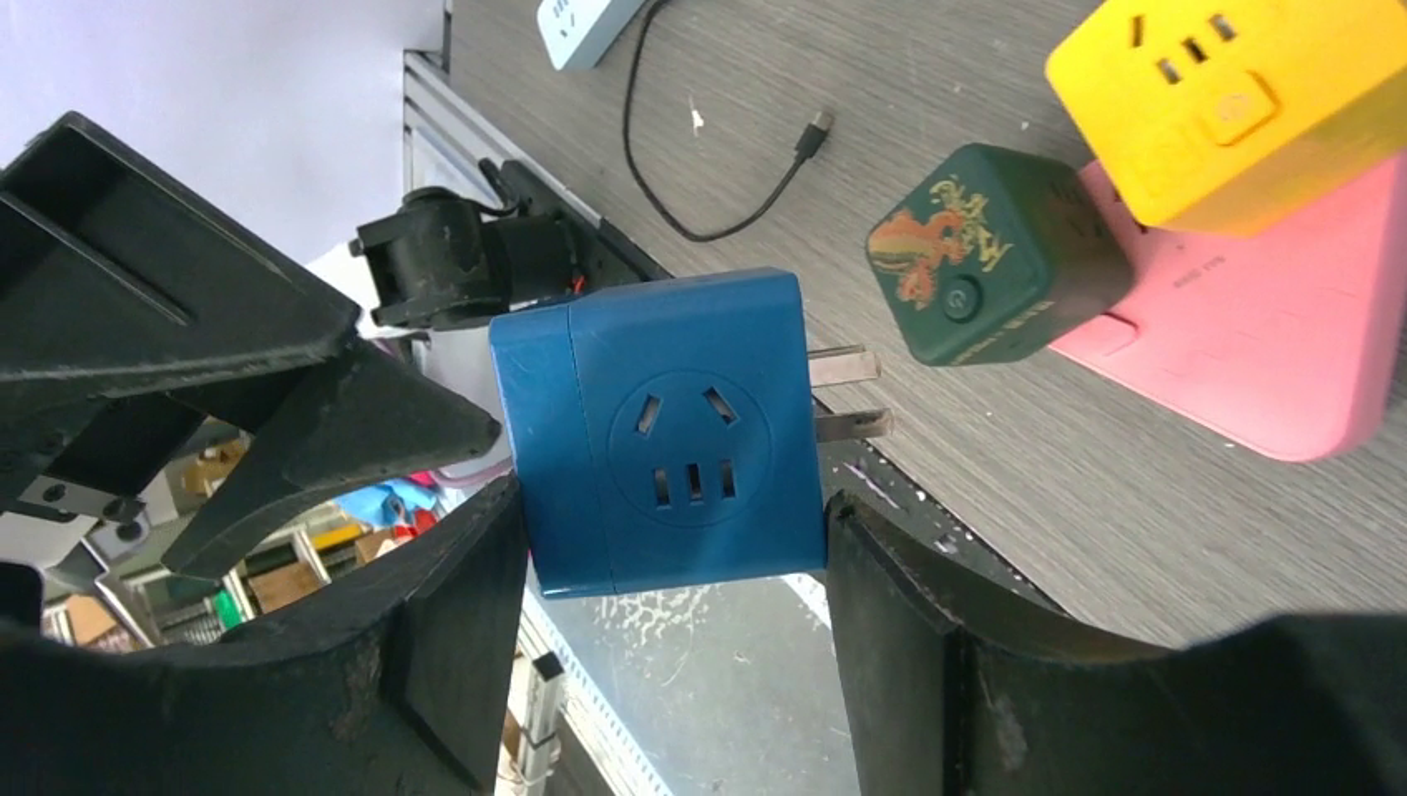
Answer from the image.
Input: narrower than 0.1 meters, the green cube seen at (x=999, y=264)?
Output: yes
Input: Say which is more distant from the camera: the green cube seen at (x=999, y=264) or the yellow cube adapter seen at (x=1233, y=98).
Output: the green cube
Input: What is the distance between the camera and the blue plug-in socket block seen at (x=652, y=372)?
Output: 0.132 meters
Input: The blue plug-in socket block seen at (x=652, y=372) width?
Output: 0.056 meters
